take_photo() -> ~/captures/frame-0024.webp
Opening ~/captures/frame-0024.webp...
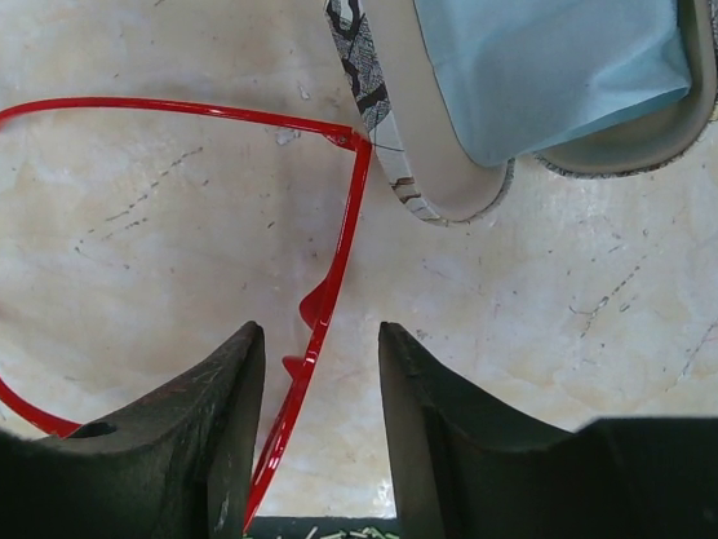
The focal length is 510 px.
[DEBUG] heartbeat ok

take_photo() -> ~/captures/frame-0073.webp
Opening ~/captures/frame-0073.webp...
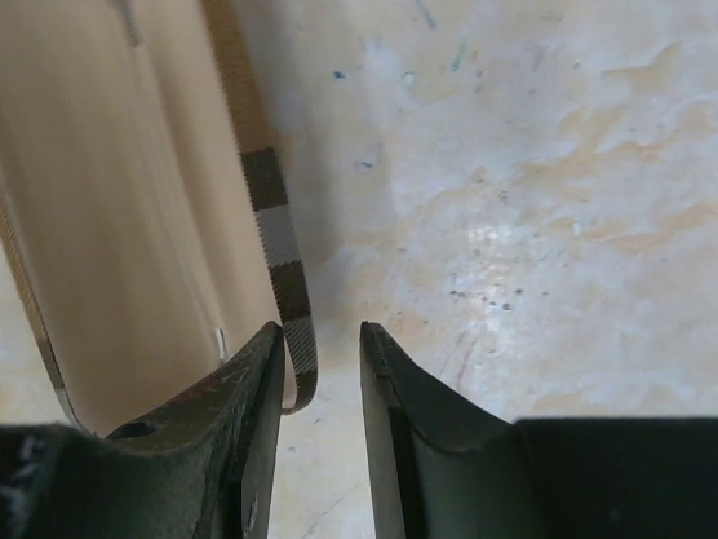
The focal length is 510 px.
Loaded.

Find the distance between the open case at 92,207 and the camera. Close to 17.7 cm.
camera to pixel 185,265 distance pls It's 18.9 cm away.
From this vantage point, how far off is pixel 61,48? I'd estimate 17.3 cm.
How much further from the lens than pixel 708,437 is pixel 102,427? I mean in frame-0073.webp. About 13.8 cm.
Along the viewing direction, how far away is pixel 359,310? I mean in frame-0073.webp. That's 20.0 cm.
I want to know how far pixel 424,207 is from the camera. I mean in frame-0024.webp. 13.2 cm from the camera.
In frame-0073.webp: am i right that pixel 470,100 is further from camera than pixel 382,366 Yep
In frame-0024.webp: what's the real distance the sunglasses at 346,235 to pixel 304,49 Approximately 6.6 cm.
